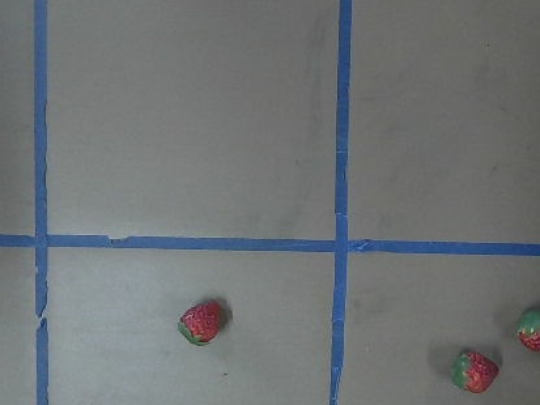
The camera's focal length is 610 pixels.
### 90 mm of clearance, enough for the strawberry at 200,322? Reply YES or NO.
YES

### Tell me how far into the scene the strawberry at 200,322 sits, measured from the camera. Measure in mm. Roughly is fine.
471

